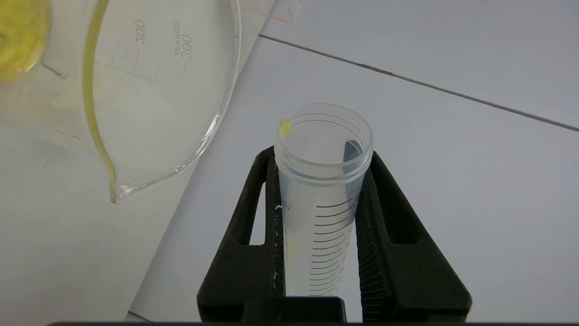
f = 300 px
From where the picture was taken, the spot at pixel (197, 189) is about 14.8 in away.
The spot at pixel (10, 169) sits 6.2 in from the camera.
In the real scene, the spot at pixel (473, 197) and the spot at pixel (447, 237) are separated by 2.5 in, point to point.
